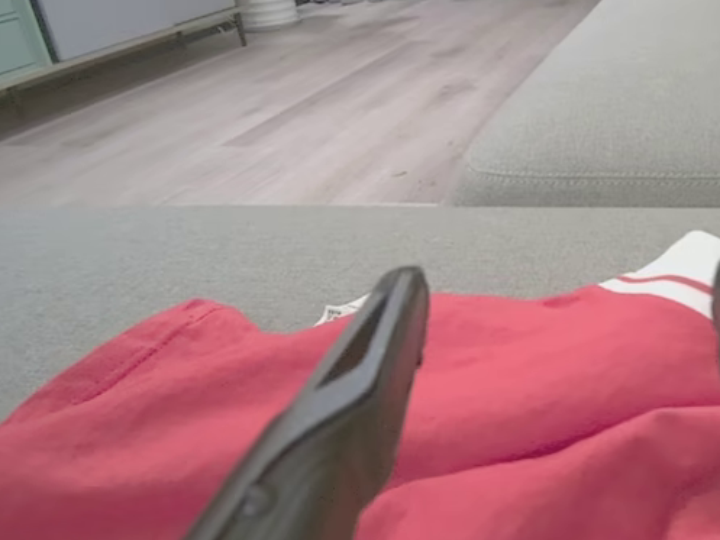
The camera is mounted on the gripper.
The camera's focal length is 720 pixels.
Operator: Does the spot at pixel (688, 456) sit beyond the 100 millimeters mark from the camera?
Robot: Yes
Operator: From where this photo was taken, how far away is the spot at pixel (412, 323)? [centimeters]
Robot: Around 10.4 centimeters
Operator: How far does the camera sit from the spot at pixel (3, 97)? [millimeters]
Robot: Around 2836 millimeters
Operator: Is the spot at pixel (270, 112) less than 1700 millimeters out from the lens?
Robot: No
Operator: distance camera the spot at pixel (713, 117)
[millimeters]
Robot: Around 585 millimeters
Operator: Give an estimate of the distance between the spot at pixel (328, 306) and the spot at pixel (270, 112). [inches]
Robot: Around 78.0 inches
